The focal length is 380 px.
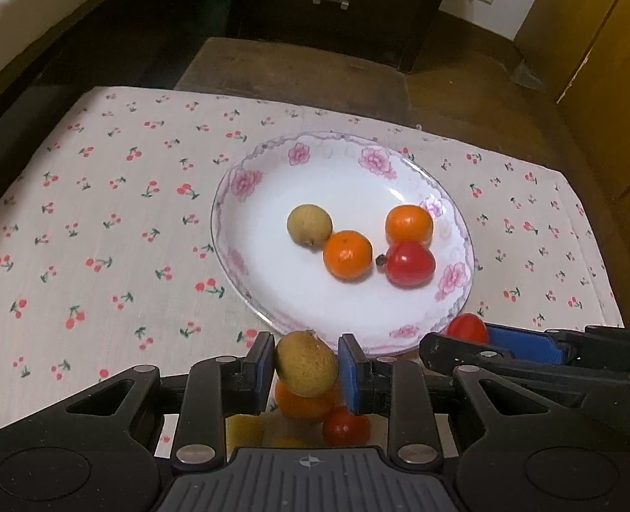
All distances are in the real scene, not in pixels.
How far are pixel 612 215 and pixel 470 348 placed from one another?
0.85 m

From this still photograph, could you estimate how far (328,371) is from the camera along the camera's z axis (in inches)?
5.72

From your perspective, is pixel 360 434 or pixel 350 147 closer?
pixel 360 434

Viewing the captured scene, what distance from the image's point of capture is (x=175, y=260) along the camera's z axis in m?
0.24

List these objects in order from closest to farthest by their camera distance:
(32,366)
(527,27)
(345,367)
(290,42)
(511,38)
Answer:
(345,367)
(32,366)
(290,42)
(527,27)
(511,38)

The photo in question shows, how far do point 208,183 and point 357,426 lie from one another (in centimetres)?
20.9

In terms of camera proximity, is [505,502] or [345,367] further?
[345,367]

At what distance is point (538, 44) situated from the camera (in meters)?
0.97

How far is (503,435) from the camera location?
0.06 m

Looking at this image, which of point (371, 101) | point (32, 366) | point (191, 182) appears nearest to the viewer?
point (32, 366)

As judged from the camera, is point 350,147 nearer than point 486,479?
No

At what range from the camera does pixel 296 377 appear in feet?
0.47

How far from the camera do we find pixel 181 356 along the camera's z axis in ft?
0.69

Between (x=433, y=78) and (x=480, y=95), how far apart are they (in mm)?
168

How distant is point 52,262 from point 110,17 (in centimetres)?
32.7

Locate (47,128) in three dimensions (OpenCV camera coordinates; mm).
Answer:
(-255, -122, 278)

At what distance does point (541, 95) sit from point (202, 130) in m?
1.14

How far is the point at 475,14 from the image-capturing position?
1.08 metres

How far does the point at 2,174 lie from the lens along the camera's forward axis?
0.748 feet

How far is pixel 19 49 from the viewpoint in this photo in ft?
0.69

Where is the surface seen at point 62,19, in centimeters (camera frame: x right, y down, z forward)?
(-25.5, -24.1, 26.1)

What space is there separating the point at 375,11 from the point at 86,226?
2.984 ft

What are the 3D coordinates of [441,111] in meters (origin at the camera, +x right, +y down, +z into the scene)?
(0.334, -0.379, 0.901)
